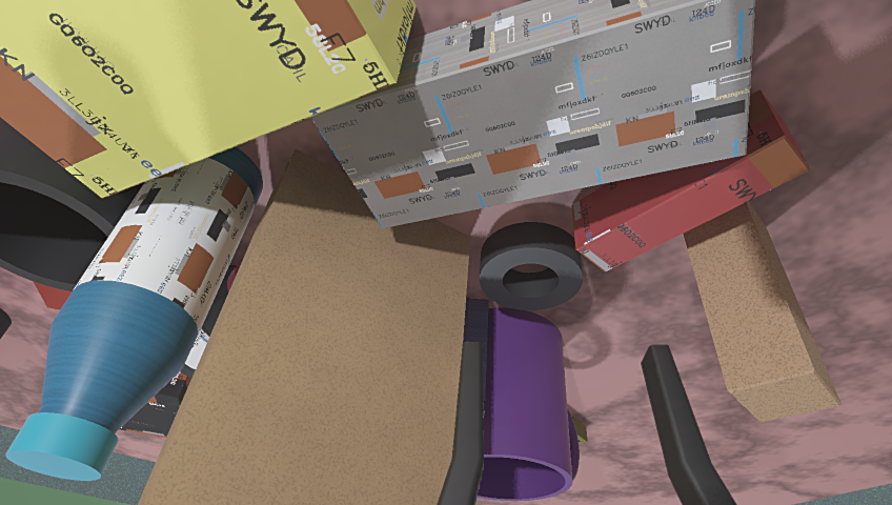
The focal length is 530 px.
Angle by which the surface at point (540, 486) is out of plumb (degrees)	0 degrees
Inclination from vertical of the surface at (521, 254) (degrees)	89 degrees
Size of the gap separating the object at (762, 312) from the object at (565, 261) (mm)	55 millimetres
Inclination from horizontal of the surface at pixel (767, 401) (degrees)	0 degrees
